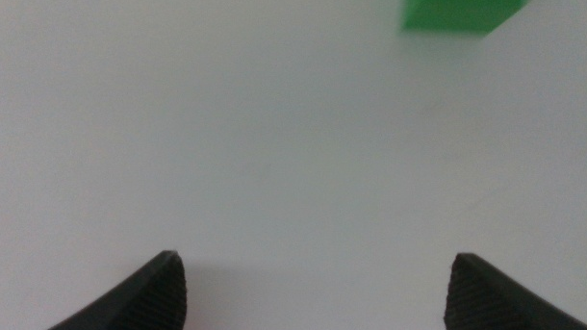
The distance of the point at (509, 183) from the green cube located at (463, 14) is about 9.9 cm.
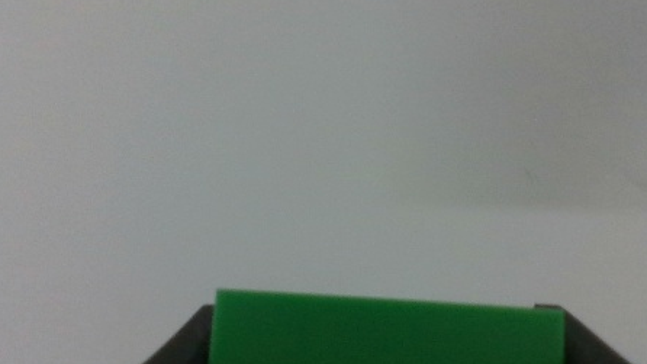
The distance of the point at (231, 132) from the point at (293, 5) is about 4.9 cm.
